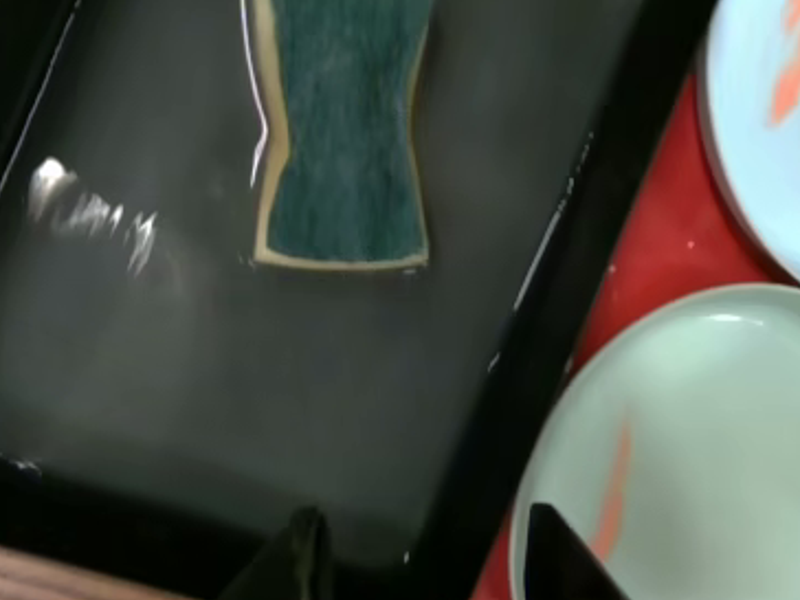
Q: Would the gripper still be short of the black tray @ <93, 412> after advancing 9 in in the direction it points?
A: no
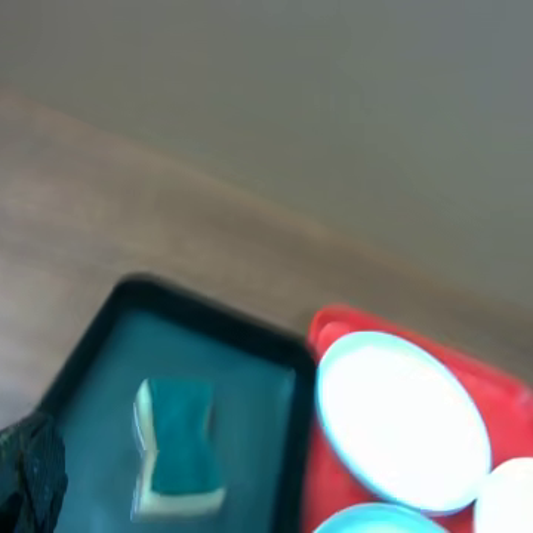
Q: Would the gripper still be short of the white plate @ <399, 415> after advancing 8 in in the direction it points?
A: yes
